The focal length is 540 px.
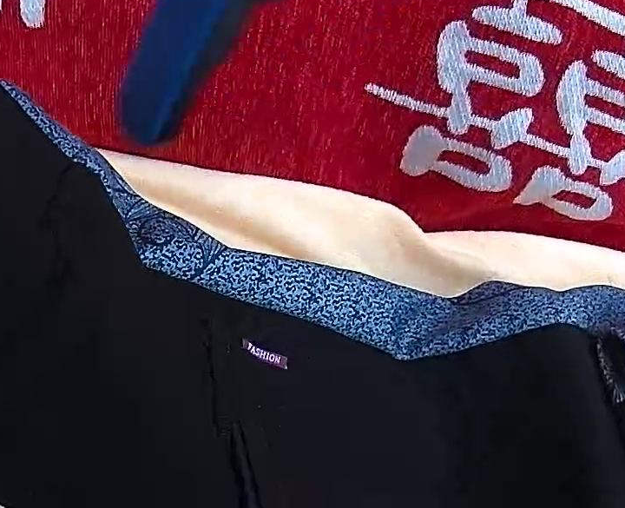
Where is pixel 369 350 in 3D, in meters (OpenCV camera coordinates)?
(0.022, 0.036, 0.202)

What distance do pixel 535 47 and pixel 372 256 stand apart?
14.2 centimetres

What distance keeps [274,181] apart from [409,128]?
0.253ft

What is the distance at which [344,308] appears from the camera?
201 millimetres

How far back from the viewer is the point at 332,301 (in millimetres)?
199

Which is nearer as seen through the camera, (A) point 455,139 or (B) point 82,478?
(B) point 82,478

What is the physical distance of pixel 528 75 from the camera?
0.252 meters

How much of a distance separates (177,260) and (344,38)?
5.41 inches

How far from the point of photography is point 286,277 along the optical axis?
19.4cm

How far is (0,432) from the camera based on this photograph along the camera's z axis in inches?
2.79

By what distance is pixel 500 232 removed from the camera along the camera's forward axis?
1.019ft

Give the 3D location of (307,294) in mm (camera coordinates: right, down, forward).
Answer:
(-2, 15, 195)

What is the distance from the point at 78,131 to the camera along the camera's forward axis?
9.72 inches

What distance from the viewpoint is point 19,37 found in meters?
0.211

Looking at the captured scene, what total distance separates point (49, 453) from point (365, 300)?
0.477 ft

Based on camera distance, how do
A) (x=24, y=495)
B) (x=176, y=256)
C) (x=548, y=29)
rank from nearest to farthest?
1. (x=24, y=495)
2. (x=176, y=256)
3. (x=548, y=29)

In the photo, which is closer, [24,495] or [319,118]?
[24,495]
